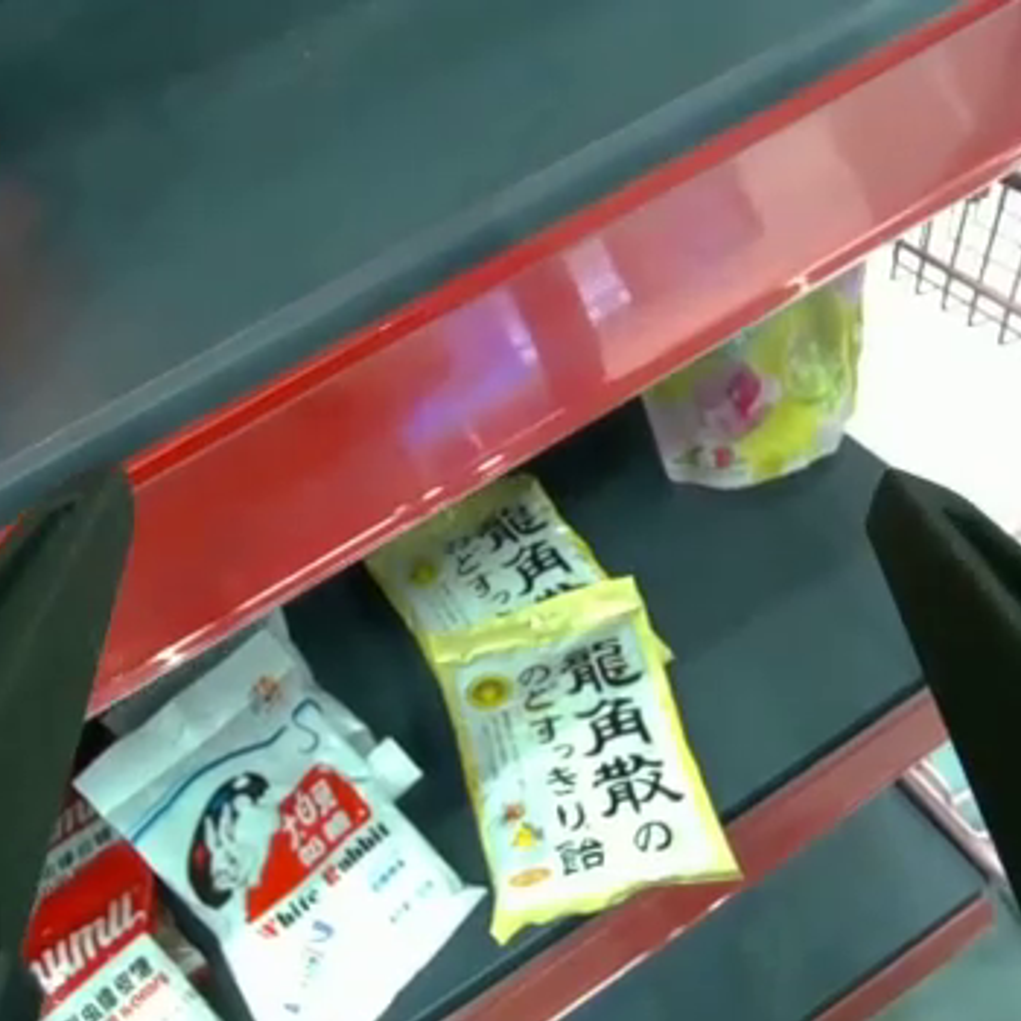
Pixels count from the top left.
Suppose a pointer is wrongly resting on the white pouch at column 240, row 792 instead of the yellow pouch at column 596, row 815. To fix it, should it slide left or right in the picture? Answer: Right
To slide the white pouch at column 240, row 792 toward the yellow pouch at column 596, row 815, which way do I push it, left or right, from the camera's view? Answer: Right
